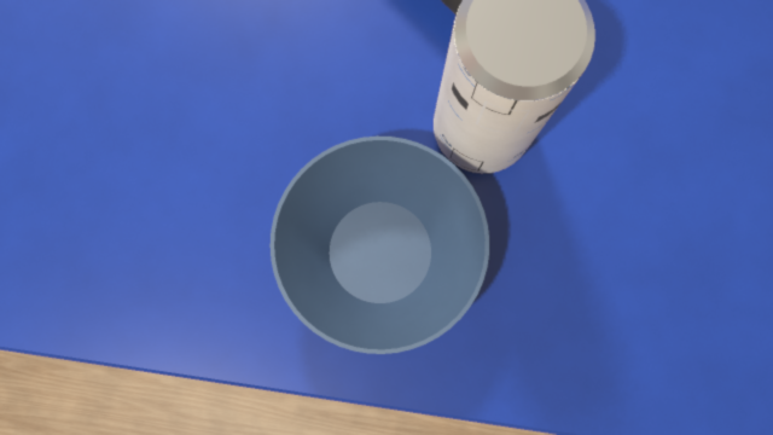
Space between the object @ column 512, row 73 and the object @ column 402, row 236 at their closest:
0.010 m
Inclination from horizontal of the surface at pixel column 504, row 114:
90 degrees
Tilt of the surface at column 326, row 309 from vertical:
31 degrees
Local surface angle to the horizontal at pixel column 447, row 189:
60 degrees
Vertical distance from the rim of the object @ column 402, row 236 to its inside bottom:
0.039 m
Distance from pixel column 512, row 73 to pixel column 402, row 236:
0.141 m
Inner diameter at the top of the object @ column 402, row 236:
0.099 m
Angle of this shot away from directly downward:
9 degrees
